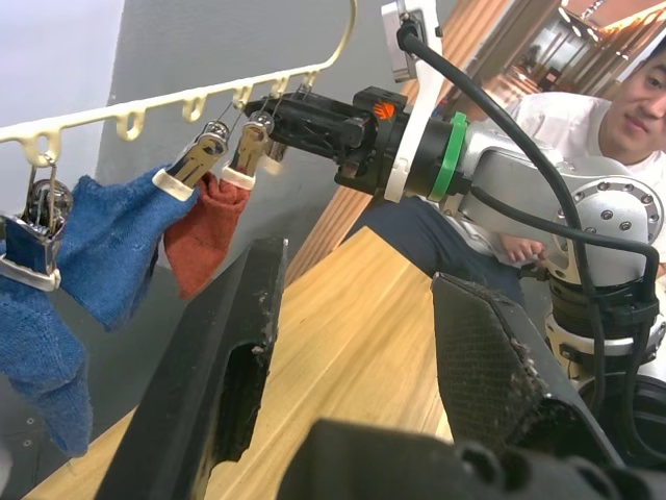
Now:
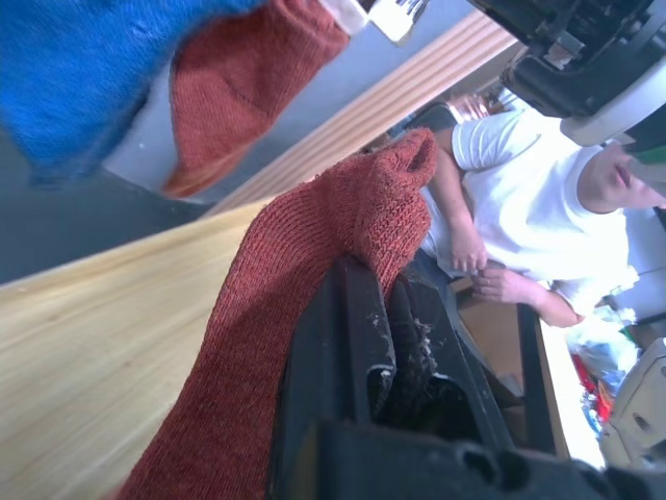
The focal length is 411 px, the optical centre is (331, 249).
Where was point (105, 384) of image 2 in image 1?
hidden
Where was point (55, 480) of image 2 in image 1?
out of view
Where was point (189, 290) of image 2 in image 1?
[276, 365]
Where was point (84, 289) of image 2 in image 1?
hidden
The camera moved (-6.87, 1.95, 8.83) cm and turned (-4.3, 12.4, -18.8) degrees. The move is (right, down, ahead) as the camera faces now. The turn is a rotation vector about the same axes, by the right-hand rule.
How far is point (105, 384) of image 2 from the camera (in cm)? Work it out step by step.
Match in image 1: hidden, so can't triangulate
Depth ≈ 26.2 cm
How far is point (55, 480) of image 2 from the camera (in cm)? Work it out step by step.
Match in image 1: out of view, so can't triangulate
Depth ≈ 22.0 cm
